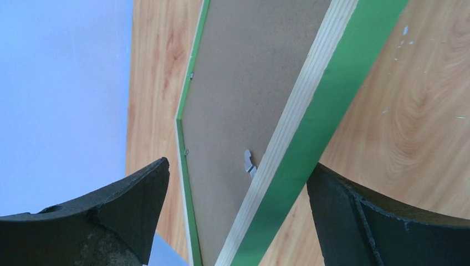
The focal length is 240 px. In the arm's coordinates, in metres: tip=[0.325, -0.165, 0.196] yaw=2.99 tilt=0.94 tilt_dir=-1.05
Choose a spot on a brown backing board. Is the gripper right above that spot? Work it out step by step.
Brown backing board: pixel (251, 91)
Spot straight below the gripper: (243, 160)
Error right in the picture ≈ -0.006 m (measured in the arm's xy plane; from this camera angle, the point appears right of the landing spot)
Error up in the picture ≈ 0.044 m
Picture right, in the arm's axes = (cos(yaw), sin(yaw)) = (cos(2.99), sin(2.99)) = (-0.989, 0.151)
Picture up, in the arm's axes = (-sin(yaw), cos(yaw)) = (-0.151, -0.989)
Move = error right × picture right + error up × picture up = -0.006 × (-0.989, 0.151) + 0.044 × (-0.151, -0.989) = (-0.001, -0.044) m
Goal = tip + move = (0.325, -0.165) + (-0.001, -0.044) = (0.324, -0.209) m
Length of the move = √((-0.001)² + (-0.044)²) = 0.044 m
Lined up (within 0.02 m)? 0.044 ≥ 0.02, so no
